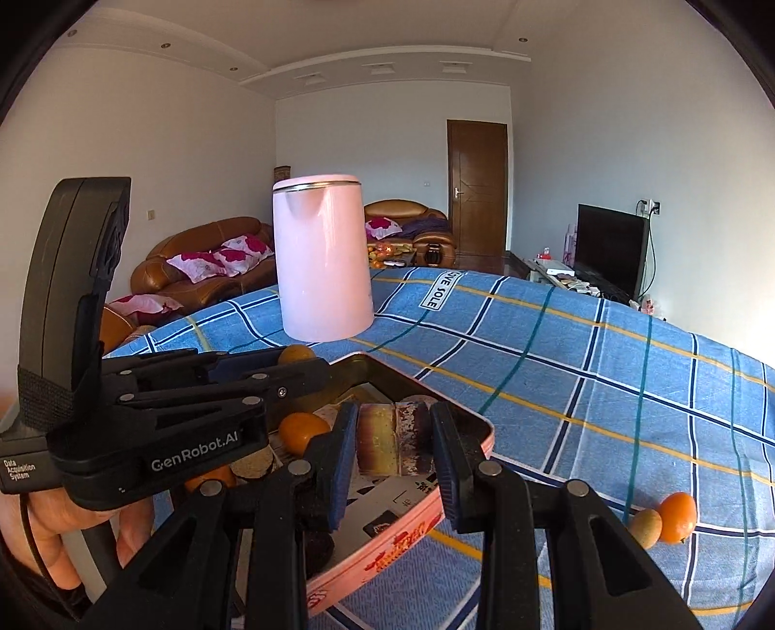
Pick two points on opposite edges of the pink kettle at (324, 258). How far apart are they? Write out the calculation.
Physical span ~ 12.3 cm
Edges: (276, 263), (367, 254)
Apparent span = sqrt((367 - 276)**2 + (263 - 254)**2) = 91 px
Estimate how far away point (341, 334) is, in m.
0.397
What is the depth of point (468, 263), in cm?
388.5
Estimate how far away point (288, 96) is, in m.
3.281
